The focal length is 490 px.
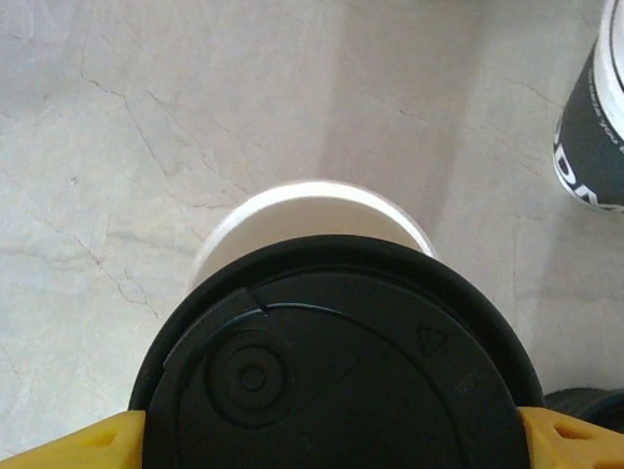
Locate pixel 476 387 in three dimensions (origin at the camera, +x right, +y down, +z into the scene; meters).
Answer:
(0.029, 0.027, 0.084)

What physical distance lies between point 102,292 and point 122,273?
0.67 inches

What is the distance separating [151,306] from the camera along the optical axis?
286mm

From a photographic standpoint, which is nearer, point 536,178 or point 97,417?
point 536,178

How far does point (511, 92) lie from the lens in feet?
0.844

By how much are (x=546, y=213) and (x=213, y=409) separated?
21.2cm

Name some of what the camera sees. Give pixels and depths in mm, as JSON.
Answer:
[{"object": "round black lid", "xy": [333, 408], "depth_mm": 86}]

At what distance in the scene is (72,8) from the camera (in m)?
0.327

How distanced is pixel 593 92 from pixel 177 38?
0.239m

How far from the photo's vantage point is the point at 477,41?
265 mm

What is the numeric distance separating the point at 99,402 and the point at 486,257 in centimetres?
23.4

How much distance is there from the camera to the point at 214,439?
0.284ft

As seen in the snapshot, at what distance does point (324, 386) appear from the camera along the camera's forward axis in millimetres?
87

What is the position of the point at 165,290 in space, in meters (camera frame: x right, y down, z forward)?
(-0.085, 0.032, 0.285)

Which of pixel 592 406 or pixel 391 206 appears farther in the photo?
pixel 592 406

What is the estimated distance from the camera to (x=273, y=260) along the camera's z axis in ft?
0.340

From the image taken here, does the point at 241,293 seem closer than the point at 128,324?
Yes

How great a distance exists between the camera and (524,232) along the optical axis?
24.6 centimetres
